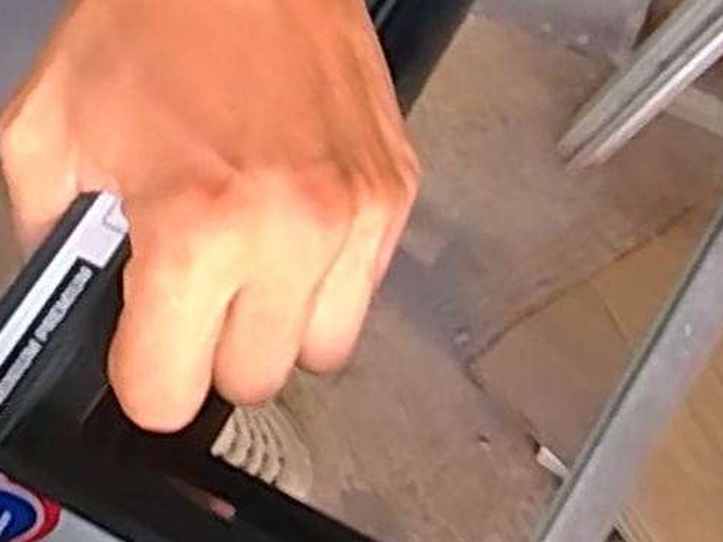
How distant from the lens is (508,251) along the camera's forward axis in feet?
4.06

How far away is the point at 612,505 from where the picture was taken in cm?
62.3

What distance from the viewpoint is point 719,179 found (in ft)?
4.03

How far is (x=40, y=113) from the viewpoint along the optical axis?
26.2 centimetres

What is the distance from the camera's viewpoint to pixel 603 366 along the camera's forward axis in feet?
3.58

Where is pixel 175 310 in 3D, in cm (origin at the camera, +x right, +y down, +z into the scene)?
(-4.0, 0.8, 23.8)

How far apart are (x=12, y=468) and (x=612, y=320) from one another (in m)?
0.92

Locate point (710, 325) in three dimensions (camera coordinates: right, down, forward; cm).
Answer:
(19.4, 2.9, 60.6)

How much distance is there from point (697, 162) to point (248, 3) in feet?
3.55

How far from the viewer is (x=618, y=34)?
1.30 meters

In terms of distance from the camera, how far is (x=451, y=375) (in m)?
1.19

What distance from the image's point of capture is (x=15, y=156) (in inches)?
10.52

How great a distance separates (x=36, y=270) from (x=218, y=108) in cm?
6.3

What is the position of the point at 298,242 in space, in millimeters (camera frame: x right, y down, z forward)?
(-14, -7, 243)

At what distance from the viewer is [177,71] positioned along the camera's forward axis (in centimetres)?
24.3
